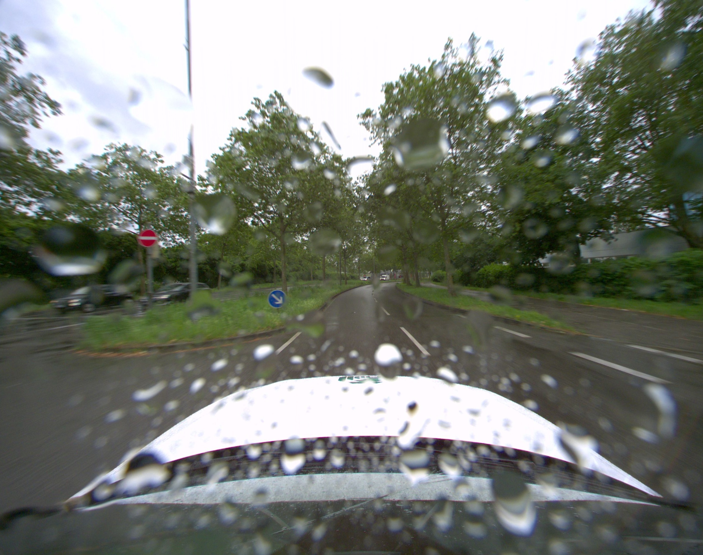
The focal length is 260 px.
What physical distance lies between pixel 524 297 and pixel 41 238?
35.2 m

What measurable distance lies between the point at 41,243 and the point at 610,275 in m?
38.7

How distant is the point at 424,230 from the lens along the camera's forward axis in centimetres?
3091

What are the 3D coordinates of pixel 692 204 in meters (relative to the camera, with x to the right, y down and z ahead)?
(25.68, -5.41, 20.08)

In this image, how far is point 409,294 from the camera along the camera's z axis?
71.1 ft

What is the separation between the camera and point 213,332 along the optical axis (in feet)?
22.3

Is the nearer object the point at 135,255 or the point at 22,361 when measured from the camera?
the point at 22,361

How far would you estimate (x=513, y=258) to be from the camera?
2401 centimetres

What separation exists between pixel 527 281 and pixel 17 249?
41471mm

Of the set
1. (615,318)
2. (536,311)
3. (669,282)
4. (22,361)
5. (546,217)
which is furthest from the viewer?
(546,217)

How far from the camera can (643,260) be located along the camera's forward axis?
13275mm

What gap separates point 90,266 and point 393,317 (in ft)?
91.6

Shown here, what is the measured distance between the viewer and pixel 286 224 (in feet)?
59.3

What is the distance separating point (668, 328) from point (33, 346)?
1743 cm

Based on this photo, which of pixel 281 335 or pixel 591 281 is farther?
pixel 591 281

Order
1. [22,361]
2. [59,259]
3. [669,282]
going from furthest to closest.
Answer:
[59,259], [669,282], [22,361]

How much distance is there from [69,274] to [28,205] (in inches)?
357

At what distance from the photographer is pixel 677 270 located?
11.5m

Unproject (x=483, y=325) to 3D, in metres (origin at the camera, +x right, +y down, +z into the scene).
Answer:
(4.09, 1.57, 8.44)

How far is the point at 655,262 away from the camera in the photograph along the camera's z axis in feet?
41.0

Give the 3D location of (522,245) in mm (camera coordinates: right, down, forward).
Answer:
(12488, -2242, 19741)

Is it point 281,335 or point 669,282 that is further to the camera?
point 669,282

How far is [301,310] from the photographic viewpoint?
391 inches
